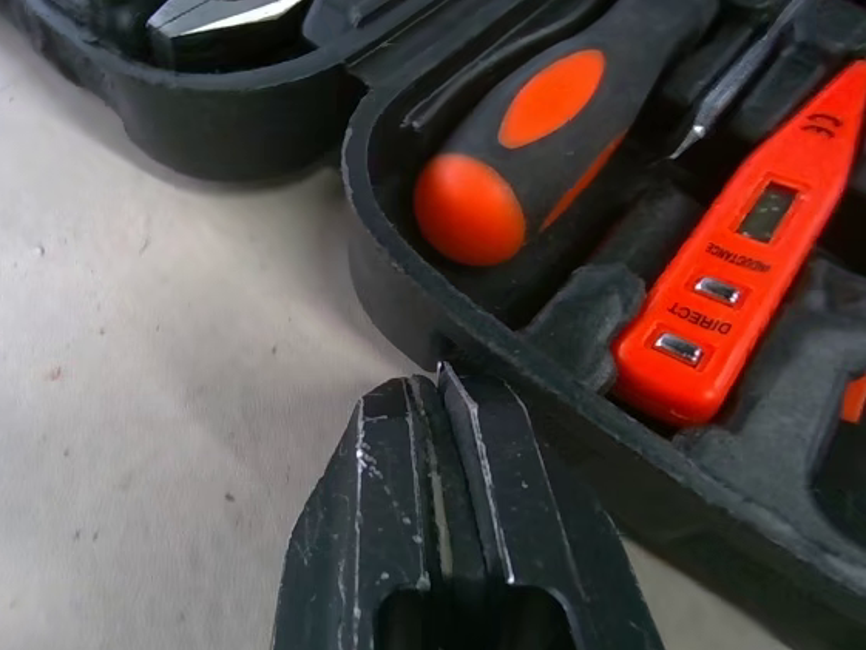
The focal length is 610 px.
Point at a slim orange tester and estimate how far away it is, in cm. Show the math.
Location: (744, 253)
Edge pixels: (708, 207), (799, 268)
Apparent size = sqrt((799 - 708)^2 + (268 - 207)^2) = 110 px
Real size: about 1.8 cm
Distance from the camera = focal length * real size / apparent size = 610 * 1.8 / 110 = 10.0 cm
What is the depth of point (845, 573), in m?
0.075
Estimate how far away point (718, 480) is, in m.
0.080
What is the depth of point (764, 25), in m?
0.129
